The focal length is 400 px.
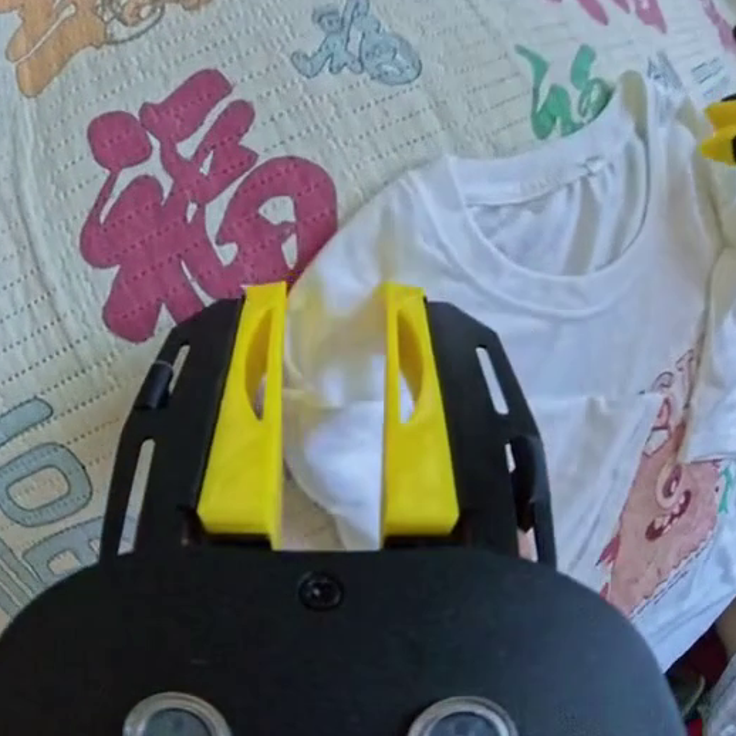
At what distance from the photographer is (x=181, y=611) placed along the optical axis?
4.9 cm

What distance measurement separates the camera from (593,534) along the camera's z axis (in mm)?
294

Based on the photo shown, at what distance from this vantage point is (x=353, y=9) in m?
0.19

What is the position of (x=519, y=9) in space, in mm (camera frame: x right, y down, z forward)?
(130, -270, 217)

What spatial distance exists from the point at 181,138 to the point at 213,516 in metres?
0.20

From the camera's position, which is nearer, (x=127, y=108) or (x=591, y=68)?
(x=127, y=108)

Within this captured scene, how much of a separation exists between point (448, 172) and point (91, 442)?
0.861ft

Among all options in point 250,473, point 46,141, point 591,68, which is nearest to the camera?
point 250,473

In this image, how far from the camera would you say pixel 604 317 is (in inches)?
10.38

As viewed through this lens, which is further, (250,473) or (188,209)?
(188,209)

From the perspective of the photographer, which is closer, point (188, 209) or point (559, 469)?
point (188, 209)

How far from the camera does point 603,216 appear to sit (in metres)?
0.25

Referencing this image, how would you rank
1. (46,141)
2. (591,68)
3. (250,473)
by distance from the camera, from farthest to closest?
(591,68)
(46,141)
(250,473)

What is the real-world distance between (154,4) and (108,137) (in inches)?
4.02

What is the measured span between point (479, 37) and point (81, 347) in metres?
0.33

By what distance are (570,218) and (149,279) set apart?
0.27 m

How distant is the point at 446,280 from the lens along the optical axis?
0.23 metres

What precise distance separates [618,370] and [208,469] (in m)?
0.30

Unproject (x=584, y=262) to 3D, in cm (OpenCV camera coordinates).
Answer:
(15.4, -6.7, 25.3)

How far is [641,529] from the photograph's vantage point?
0.31 m

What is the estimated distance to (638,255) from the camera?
10.46 inches

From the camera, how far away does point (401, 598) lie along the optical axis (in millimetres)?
54

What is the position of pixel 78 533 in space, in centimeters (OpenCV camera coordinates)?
(-16.9, 11.1, 19.7)
